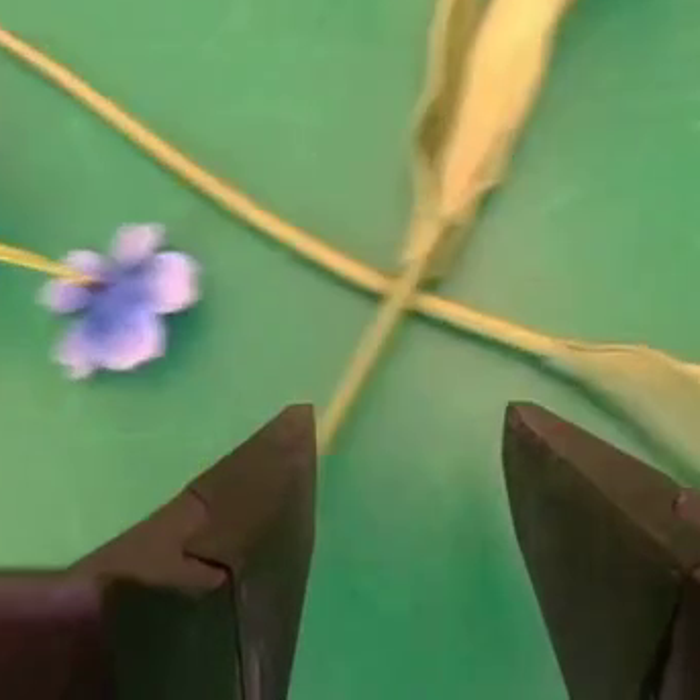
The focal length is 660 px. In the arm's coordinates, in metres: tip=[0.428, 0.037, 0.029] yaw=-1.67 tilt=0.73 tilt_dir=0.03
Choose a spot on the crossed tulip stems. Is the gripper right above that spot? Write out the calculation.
Crossed tulip stems: pixel (396, 303)
Going straight down, the gripper lands at: (408, 466)
Error right in the image ≈ 0.000 m
Error up in the image ≈ 0.035 m
Image right, in the arm's axes = (cos(yaw), sin(yaw)) = (cos(-1.67), sin(-1.67)) = (-0.099, -0.995)
Image up, in the arm's axes = (-sin(yaw), cos(yaw)) = (0.995, -0.099)
Move = error right × image right + error up × image up = 0.000 × (-0.099, -0.995) + 0.035 × (0.995, -0.099) = (0.035, -0.003) m
Target = tip + move = (0.428, 0.037) + (0.035, -0.003) = (0.463, 0.034) m
Distance to move = √(0.035² + (-0.003)²) = 0.035 m
Lined up (within 0.02 m)? 0.035 ≥ 0.02, so no
